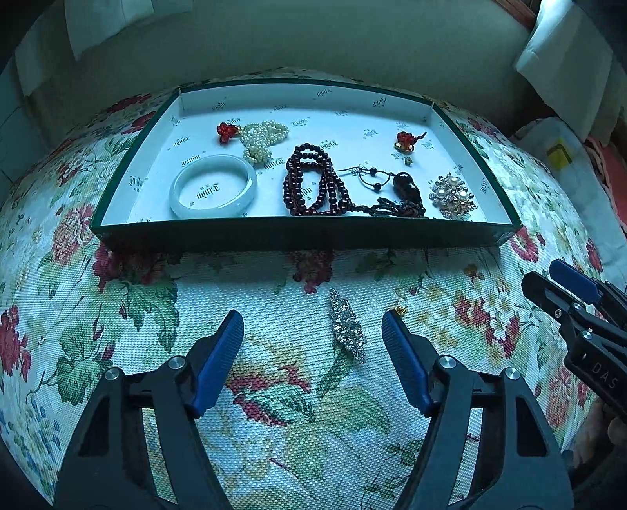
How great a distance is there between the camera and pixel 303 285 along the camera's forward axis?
0.14 metres

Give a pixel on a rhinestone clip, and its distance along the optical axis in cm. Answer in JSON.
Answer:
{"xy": [347, 332], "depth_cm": 12.6}

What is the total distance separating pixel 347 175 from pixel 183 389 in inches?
7.33

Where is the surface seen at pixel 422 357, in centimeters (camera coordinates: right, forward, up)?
(4.0, 7.7, -3.9)

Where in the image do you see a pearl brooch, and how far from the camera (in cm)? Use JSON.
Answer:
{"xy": [453, 195], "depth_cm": 18.1}

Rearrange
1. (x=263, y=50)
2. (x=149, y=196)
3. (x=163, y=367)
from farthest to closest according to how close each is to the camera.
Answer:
(x=263, y=50) > (x=149, y=196) > (x=163, y=367)

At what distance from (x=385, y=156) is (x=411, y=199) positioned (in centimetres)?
6.4

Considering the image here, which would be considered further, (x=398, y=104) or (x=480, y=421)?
(x=398, y=104)

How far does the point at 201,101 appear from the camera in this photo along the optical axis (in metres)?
0.23

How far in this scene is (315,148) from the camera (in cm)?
18.7

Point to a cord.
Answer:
[405, 188]

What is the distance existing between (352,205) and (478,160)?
163mm

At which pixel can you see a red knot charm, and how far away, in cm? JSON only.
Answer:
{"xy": [405, 141], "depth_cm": 21.7}

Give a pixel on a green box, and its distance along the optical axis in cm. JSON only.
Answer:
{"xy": [305, 237], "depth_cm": 14.0}

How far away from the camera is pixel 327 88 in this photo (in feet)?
0.78

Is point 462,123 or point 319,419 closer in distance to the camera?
point 319,419

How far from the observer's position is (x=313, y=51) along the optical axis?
36.0 centimetres

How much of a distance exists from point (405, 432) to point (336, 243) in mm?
124

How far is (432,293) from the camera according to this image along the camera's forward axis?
14.9 centimetres

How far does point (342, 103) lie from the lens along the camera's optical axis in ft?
0.84

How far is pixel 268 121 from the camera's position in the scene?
22.7 centimetres

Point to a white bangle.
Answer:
[213,186]

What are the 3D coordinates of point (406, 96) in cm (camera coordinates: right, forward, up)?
(12.0, 24.7, 20.2)
